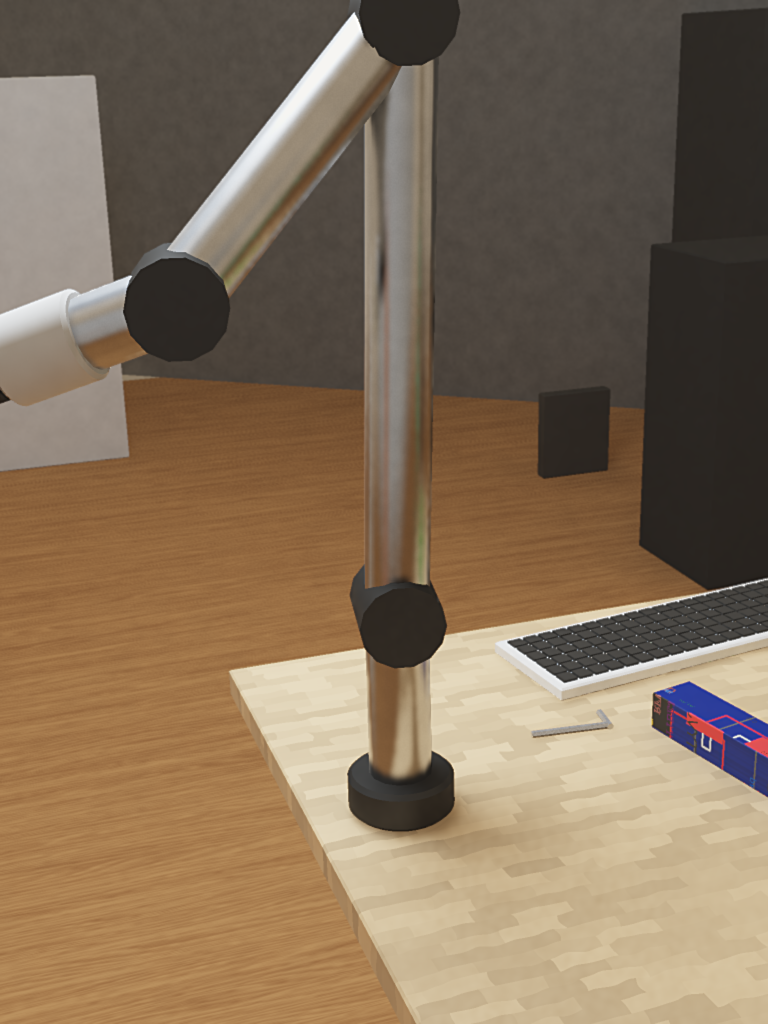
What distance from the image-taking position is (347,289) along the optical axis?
5.268 m

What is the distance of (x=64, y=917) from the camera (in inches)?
83.50

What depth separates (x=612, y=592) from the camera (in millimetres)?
3328

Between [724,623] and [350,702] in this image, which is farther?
[724,623]

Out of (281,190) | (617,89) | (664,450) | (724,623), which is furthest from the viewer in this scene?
(617,89)

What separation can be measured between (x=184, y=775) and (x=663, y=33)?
10.599 ft

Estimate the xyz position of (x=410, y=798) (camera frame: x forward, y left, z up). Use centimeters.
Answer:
(111.1, -2.2, -23.7)

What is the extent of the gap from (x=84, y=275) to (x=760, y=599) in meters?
3.246

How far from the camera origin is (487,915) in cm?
101.2

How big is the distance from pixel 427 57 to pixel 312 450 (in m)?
3.666

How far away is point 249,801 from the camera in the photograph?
243.7cm

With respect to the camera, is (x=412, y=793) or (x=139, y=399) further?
(x=139, y=399)

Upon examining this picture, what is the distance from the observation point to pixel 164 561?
3.610 metres

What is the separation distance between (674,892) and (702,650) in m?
0.421

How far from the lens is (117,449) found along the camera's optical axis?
453.7 centimetres

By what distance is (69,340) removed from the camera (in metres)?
0.913

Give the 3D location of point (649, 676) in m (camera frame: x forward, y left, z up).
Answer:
(1.382, -0.274, -0.169)
